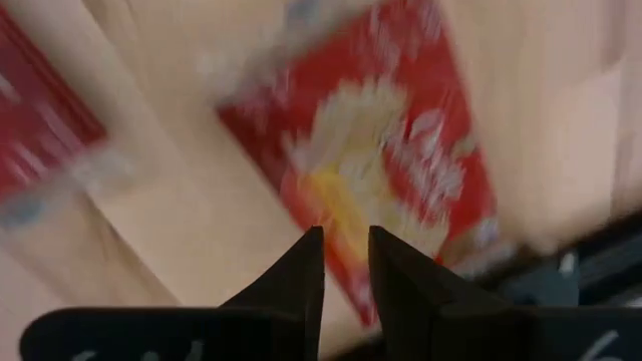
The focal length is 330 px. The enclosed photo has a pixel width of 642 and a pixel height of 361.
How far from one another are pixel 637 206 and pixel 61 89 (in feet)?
0.954

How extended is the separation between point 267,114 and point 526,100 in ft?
0.385

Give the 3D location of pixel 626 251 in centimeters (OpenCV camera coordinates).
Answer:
(18.8, 4.3, 19.7)

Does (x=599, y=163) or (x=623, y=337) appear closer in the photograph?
(x=623, y=337)

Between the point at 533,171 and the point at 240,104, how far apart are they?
0.146m

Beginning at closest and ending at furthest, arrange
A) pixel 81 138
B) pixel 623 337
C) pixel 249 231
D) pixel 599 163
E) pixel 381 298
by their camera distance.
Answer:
1. pixel 623 337
2. pixel 381 298
3. pixel 81 138
4. pixel 249 231
5. pixel 599 163

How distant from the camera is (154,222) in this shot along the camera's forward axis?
0.425 ft

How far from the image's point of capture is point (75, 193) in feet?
0.389

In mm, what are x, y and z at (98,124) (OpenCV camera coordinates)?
(-76, -20, 111)

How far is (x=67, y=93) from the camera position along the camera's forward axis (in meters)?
0.105

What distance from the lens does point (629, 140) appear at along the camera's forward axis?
0.560ft

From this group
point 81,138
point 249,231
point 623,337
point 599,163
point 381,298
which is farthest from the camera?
point 599,163

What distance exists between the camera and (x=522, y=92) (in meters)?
0.145

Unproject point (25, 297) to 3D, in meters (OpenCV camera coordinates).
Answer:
(-0.117, 0.046, 0.129)

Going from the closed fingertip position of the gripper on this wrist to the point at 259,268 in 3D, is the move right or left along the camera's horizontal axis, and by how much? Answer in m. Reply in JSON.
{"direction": "left", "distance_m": 0.038}

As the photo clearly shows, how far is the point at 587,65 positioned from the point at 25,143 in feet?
0.751

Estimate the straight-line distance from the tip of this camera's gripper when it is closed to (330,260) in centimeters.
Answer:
4.9

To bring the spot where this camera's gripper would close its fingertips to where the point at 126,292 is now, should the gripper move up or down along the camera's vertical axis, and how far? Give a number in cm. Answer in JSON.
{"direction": "down", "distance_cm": 2.9}

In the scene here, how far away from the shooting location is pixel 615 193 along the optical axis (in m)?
0.183

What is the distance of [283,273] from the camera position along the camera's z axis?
2.78 inches

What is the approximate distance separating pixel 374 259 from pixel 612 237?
0.624ft

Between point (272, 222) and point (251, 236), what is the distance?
11mm

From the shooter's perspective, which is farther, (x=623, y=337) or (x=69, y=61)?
(x=69, y=61)

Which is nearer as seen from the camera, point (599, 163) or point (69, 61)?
point (69, 61)

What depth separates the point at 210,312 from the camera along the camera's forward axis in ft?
0.111

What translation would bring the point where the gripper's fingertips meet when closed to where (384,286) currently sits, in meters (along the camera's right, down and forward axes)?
(0.007, 0.009, -0.023)

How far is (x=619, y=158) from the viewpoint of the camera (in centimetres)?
17.4
